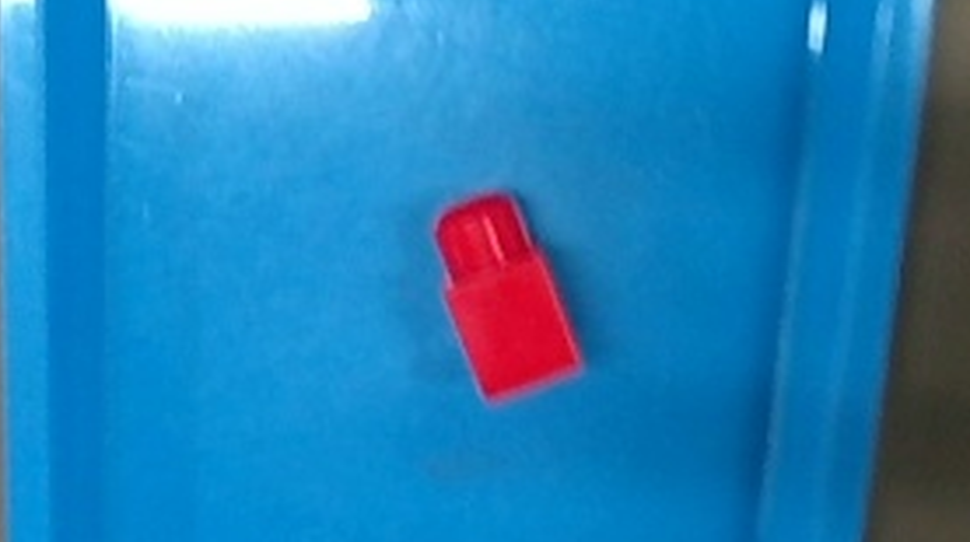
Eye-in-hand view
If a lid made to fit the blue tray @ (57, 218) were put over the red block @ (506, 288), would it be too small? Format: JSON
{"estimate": "no"}
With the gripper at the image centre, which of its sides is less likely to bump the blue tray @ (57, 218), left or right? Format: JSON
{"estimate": "right"}
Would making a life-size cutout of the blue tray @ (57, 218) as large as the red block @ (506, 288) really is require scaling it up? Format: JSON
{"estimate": "no"}
